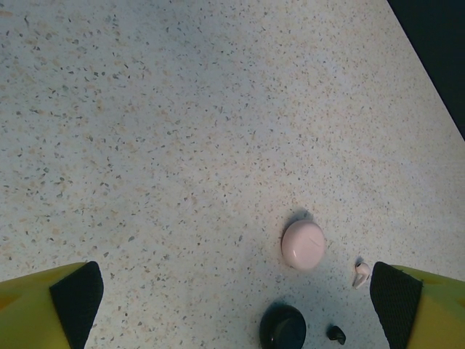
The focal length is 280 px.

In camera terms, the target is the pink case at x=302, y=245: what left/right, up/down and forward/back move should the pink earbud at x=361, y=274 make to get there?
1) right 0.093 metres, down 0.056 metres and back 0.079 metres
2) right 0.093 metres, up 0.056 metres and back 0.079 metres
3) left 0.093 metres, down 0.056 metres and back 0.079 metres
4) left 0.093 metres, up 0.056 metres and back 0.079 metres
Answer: 4
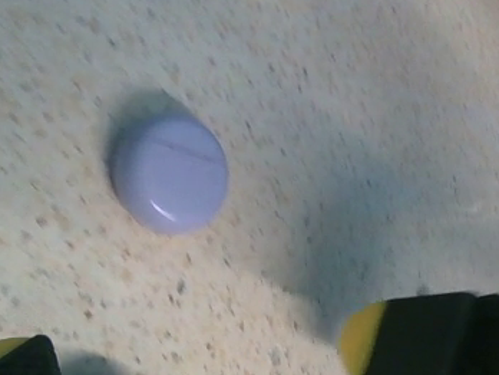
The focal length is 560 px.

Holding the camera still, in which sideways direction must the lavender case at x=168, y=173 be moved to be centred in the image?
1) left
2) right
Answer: 2
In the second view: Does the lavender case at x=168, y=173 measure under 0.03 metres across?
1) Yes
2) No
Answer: 2
